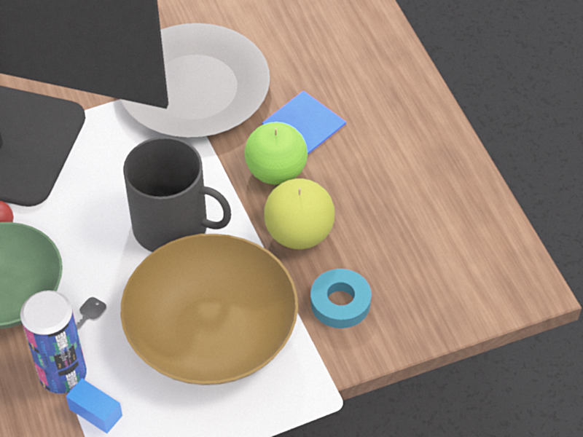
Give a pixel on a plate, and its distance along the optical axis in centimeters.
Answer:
(206, 81), 175.2 centimeters

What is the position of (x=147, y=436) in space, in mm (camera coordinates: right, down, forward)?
(-155, 235, 1455)

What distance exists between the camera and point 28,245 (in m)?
1.573

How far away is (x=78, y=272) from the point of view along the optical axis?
1581 mm

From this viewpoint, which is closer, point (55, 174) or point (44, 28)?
point (44, 28)

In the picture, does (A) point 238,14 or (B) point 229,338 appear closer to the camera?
(B) point 229,338

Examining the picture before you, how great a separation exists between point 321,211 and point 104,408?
0.335 m

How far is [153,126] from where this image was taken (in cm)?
168.8

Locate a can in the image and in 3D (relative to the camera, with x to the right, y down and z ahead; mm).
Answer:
(53, 341), at (-245, 127, 1393)

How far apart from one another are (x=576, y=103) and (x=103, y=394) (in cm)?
152.3

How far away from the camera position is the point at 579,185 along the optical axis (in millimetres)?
2573

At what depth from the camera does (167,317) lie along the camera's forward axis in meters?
1.538

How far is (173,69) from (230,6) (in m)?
0.139

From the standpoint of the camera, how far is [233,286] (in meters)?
1.560

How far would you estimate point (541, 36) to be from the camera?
2.802m

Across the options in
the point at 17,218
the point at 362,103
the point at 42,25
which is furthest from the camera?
the point at 362,103

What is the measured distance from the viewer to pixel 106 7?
1432 millimetres

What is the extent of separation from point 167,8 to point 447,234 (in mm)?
517

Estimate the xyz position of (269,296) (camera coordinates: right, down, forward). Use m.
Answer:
(-0.025, 0.088, 1.540)
